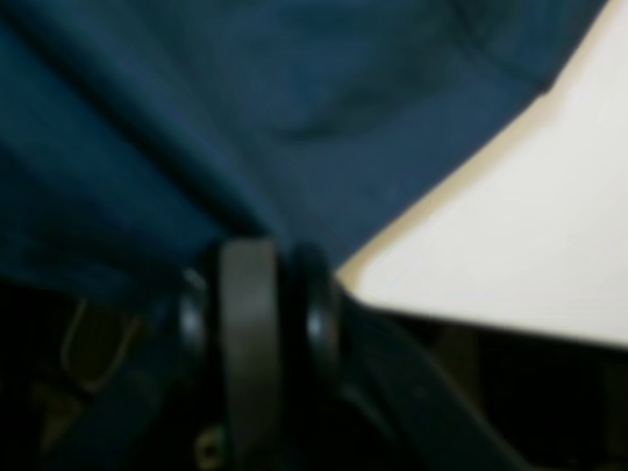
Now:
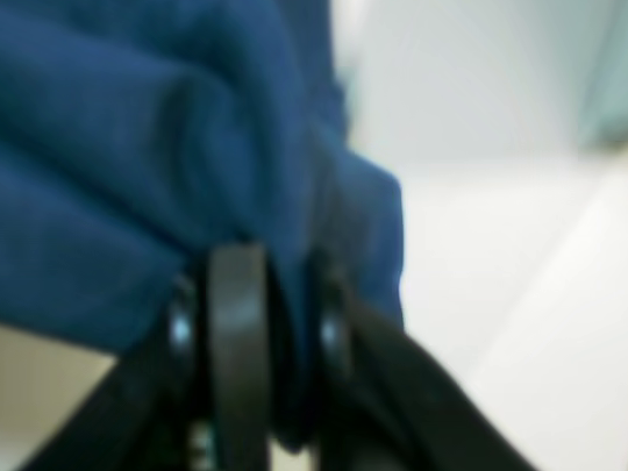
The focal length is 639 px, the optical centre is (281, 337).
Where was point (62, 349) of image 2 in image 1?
out of view
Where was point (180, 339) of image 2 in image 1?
on the gripper
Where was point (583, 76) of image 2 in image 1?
out of view
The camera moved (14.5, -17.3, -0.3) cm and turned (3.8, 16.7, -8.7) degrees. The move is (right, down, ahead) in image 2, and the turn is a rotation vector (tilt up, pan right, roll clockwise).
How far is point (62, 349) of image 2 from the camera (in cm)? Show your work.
In image 1: out of view, so can't triangulate
Depth by eye: about 20.2 cm
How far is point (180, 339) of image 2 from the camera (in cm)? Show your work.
In image 1: it moves with the camera, so can't triangulate
Depth by eye: about 9.3 cm
